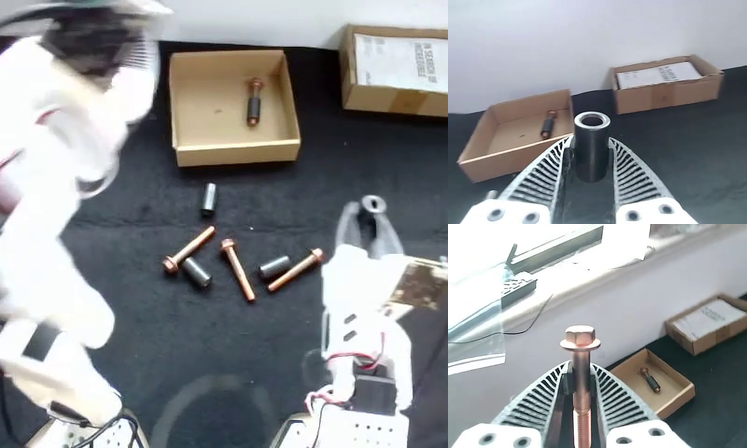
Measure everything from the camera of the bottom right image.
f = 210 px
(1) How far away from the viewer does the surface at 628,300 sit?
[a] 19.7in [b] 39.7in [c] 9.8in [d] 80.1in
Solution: a
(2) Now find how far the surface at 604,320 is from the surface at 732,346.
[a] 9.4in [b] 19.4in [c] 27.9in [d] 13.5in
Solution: d
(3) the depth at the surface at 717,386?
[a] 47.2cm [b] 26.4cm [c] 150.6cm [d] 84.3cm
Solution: a
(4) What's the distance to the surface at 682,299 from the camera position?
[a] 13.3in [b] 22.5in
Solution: b
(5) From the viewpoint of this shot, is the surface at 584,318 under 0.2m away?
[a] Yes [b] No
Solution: b
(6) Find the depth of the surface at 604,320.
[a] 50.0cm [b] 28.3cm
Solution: a
